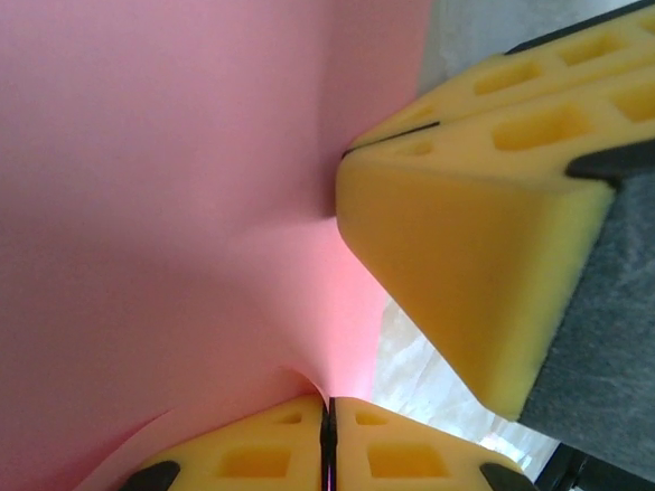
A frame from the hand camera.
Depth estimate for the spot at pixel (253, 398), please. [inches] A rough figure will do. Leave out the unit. 3
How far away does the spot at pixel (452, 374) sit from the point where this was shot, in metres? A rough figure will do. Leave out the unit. 0.14
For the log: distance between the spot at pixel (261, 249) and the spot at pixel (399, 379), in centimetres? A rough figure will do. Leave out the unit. 7
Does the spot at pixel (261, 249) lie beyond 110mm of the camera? Nope
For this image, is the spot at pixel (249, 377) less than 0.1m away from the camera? Yep
